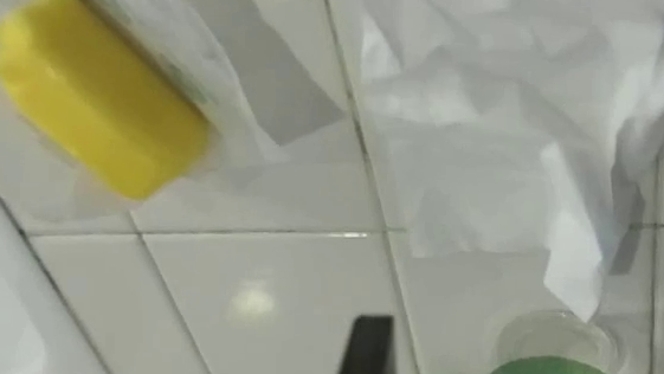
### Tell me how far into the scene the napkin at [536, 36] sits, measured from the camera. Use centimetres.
28.1

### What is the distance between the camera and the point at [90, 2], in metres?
0.327

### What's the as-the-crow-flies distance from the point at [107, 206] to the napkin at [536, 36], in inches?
6.8

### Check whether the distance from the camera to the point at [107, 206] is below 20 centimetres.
No.

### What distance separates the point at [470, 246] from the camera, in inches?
14.2

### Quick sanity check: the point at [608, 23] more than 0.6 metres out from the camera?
No.

